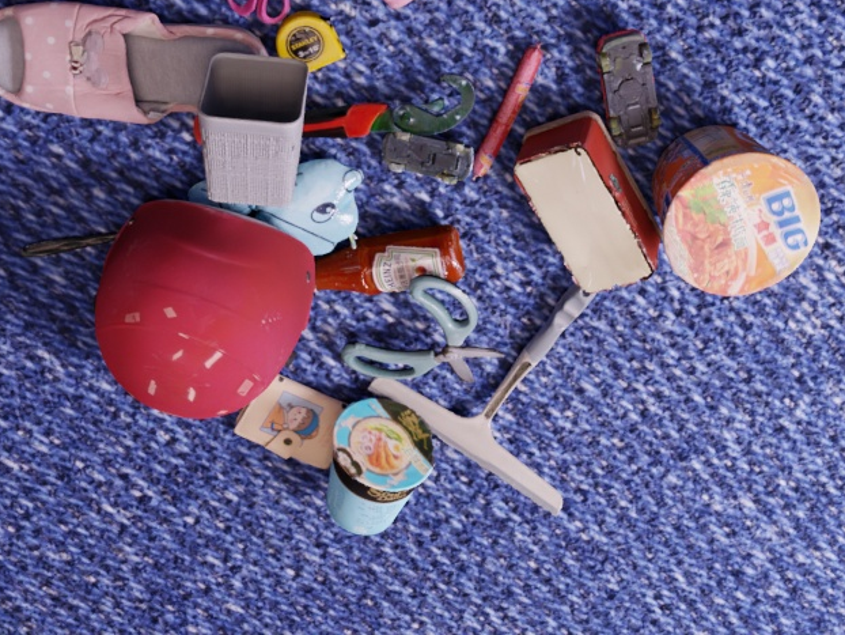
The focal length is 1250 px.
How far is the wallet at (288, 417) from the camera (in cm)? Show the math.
Edge pixels: (239, 414), (332, 454)
True span ≈ 10.9 cm
Span in the image = sqrt((332 - 239)^2 + (454 - 414)^2) = 101 px
Distance = focal length * true span / span in the image = 1250 * 10.9 / 101 = 134.9 cm
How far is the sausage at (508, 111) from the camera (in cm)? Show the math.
Edge pixels: (539, 45), (475, 177)
True span ≈ 14.3 cm
Span in the image = sqrt((539 - 475)^2 + (177 - 45)^2) = 147 px
Distance = focal length * true span / span in the image = 1250 * 14.3 / 147 = 121.6 cm
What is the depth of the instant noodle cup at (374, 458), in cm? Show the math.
Edge pixels: (377, 397), (377, 534)
True span ≈ 14.4 cm
Span in the image = 534 - 397 = 137 px
Distance = focal length * true span / span in the image = 1250 * 14.4 / 137 = 131.4 cm
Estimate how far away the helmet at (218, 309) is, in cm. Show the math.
Edge pixels: (94, 306), (312, 306)
True span ≈ 20.8 cm
Span in the image = 312 - 94 = 218 px
Distance = focal length * true span / span in the image = 1250 * 20.8 / 218 = 119.3 cm
